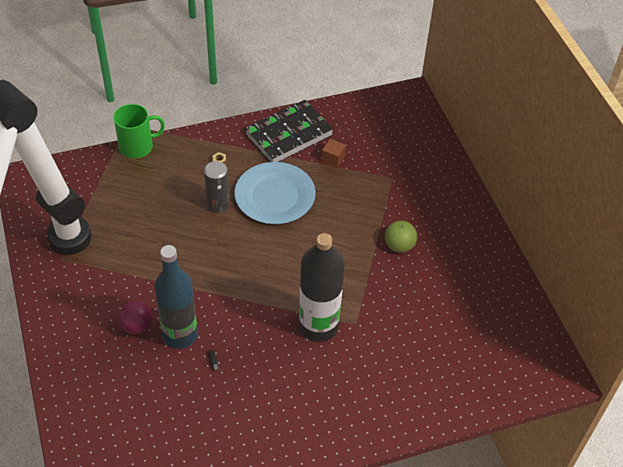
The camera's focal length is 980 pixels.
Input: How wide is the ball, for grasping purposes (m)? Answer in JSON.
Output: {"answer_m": 0.07}
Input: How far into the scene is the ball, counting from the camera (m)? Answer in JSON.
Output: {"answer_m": 2.08}
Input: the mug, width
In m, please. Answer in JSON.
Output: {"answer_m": 0.11}
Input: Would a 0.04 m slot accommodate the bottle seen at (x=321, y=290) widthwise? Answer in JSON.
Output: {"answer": false}
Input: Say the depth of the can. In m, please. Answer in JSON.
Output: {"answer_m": 2.26}
